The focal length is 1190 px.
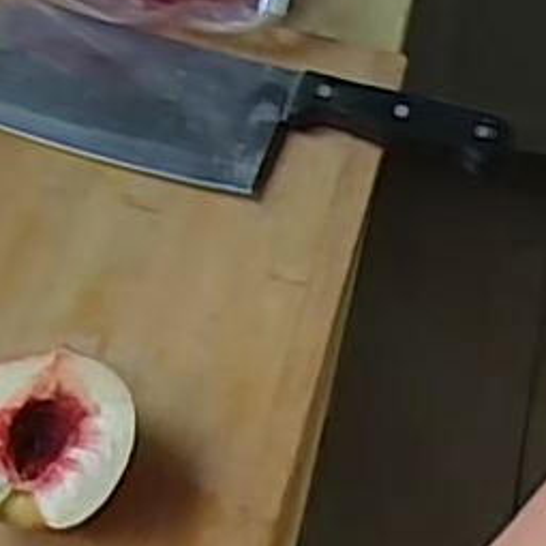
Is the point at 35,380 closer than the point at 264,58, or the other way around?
the point at 35,380

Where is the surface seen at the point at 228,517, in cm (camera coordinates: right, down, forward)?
(-1.9, 10.3, 50.7)

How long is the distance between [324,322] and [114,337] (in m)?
0.096

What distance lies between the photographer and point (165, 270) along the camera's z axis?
0.553m

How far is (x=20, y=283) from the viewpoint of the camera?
1.780 ft

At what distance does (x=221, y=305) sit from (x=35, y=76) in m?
0.154

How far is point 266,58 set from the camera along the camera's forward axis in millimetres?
597

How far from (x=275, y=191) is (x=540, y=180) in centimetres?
66.2

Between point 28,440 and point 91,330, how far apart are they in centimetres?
7.0

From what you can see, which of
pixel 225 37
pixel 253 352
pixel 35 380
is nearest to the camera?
pixel 35 380

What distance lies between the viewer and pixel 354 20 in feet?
2.097

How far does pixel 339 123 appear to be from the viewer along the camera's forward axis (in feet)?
1.899

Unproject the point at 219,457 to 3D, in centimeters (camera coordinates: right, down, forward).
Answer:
(-2.3, 8.0, 52.1)

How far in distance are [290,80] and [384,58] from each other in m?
0.057

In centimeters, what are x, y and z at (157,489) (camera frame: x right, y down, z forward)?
(-4.9, 9.1, 50.8)

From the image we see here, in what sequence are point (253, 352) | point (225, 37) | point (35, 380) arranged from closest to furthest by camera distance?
point (35, 380) < point (253, 352) < point (225, 37)

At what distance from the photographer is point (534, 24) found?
4.297ft

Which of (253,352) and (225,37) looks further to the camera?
(225,37)

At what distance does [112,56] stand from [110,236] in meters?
0.100

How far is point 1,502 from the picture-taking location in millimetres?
469

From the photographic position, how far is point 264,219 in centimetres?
56.3

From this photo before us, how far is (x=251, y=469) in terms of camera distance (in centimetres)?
52.0
